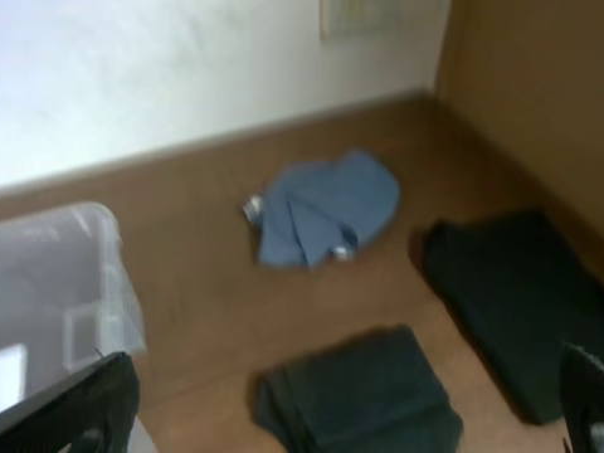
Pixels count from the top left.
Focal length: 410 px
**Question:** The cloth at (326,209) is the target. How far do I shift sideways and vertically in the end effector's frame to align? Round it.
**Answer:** left 1 centimeter and down 12 centimeters

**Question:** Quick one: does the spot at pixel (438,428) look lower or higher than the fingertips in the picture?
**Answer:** lower

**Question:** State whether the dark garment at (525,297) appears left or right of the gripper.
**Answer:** right

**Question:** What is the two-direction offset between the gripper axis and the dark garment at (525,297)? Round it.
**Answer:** right 22 centimeters and down 20 centimeters

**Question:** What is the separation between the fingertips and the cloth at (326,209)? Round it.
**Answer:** 42 centimeters

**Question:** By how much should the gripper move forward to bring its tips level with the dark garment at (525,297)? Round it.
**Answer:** 32 centimeters

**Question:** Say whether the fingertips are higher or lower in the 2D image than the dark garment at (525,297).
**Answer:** lower

